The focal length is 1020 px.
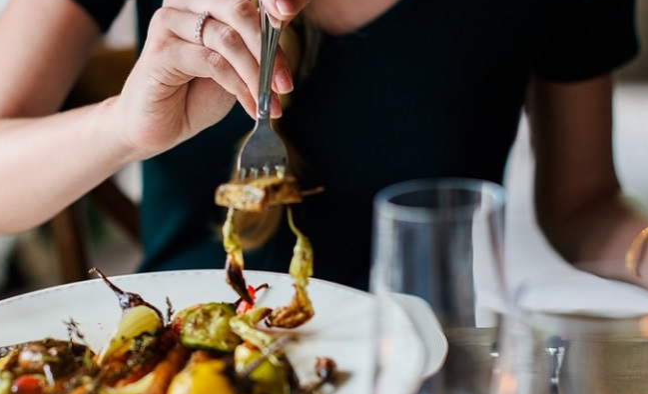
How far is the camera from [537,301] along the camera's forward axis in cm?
52

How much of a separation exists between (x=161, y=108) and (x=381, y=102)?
401 mm

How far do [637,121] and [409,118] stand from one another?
3.40 meters

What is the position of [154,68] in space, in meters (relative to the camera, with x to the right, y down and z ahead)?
(-0.14, -0.10, 0.83)

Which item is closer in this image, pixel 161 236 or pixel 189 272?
pixel 189 272

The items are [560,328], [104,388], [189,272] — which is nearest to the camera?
[560,328]

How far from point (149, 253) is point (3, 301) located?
1.52 ft

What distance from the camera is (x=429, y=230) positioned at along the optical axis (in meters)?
0.46

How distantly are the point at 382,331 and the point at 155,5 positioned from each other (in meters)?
0.85

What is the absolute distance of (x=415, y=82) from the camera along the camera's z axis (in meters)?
1.22

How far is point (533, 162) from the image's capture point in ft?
4.51

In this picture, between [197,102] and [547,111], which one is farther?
[547,111]

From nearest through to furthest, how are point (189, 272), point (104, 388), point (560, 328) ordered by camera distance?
1. point (560, 328)
2. point (104, 388)
3. point (189, 272)

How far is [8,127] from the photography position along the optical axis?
106 cm

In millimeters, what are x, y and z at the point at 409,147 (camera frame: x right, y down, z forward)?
(104, -60, 1235)

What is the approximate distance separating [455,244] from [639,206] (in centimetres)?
85

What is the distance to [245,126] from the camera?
1174 millimetres

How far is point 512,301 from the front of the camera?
49cm

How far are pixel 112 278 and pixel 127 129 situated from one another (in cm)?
14

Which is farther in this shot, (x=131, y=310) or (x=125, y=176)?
(x=125, y=176)

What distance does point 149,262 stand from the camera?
1.27 meters

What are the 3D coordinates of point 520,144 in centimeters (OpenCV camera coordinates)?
(55, -15, 285)

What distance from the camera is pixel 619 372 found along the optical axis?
517 millimetres
